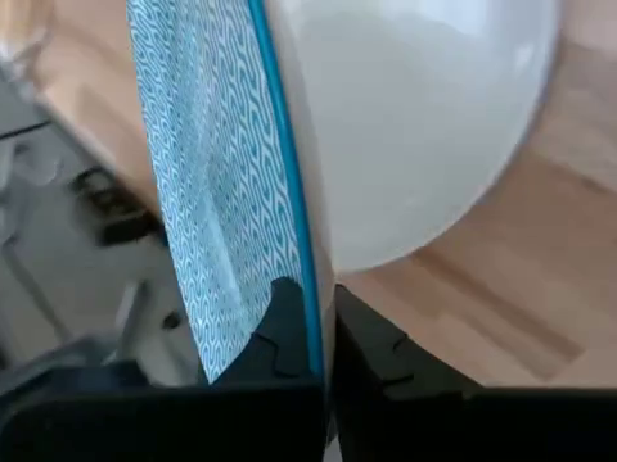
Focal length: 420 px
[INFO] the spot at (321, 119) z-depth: 22.0 centimeters
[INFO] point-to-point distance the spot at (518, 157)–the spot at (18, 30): 48.8 centimeters
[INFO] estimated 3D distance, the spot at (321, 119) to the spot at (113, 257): 171.5 centimeters
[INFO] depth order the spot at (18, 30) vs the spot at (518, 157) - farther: The spot at (18, 30)
